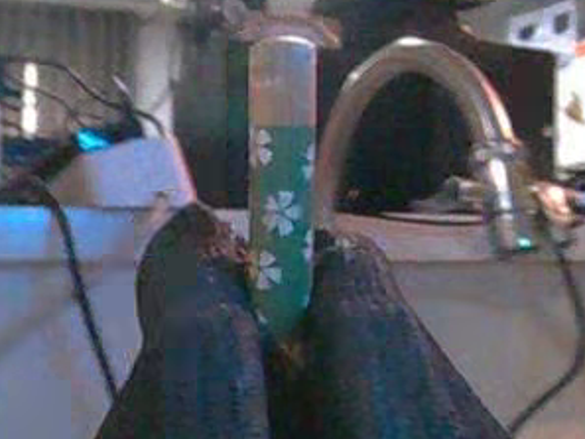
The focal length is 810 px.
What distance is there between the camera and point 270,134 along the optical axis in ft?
0.274

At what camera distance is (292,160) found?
84mm

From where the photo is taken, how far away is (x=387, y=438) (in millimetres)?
65

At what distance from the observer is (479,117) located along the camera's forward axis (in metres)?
0.404

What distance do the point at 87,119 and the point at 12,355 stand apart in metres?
0.158

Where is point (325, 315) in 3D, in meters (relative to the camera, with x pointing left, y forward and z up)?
(-0.003, 0.080, -0.010)

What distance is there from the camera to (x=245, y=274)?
0.088 meters

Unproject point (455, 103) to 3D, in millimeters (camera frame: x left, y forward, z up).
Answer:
(-83, 422, 59)

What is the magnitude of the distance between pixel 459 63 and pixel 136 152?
0.643 ft

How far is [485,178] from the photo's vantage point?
39.0cm

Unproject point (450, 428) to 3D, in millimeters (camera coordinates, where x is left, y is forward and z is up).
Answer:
(-13, 67, -17)

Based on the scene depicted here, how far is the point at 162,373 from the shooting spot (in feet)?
0.224

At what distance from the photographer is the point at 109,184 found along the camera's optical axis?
1.595 ft

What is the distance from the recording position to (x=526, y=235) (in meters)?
0.380

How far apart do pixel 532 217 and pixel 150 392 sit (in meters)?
0.337

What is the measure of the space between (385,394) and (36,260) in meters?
0.443
